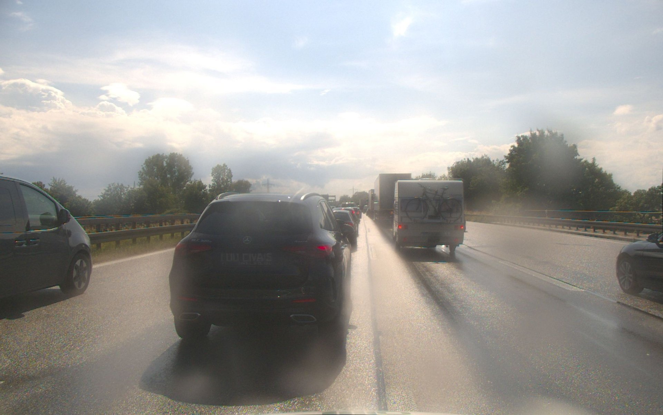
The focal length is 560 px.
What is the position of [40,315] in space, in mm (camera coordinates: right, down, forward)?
(-4187, 1501, 7867)

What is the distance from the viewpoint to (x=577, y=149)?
5422 cm

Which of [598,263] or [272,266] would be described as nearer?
[272,266]

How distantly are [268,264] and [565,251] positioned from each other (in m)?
16.5

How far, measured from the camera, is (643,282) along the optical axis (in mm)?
9741

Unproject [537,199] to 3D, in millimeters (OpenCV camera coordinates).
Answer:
(20588, -446, 57227)

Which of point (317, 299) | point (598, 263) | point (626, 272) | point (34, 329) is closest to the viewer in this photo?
point (317, 299)

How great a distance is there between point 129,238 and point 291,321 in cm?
1493

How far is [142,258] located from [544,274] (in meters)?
11.5

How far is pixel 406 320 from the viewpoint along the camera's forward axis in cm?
756

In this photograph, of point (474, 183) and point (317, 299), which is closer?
point (317, 299)

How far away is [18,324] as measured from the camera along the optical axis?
7.35 metres

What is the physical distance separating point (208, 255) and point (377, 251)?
14.4 m

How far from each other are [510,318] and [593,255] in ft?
38.3

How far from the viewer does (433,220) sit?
57.3 feet

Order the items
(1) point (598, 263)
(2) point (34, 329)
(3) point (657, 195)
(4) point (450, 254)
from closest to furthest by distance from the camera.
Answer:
1. (2) point (34, 329)
2. (1) point (598, 263)
3. (4) point (450, 254)
4. (3) point (657, 195)

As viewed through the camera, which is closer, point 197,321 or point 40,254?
point 197,321

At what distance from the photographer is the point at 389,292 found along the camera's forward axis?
1010 cm

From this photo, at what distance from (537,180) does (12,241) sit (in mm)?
54356

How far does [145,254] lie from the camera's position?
732 inches

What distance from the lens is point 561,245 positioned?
22.4 m

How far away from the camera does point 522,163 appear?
181ft

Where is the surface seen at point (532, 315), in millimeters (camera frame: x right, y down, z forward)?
(2790, 1512, 7957)
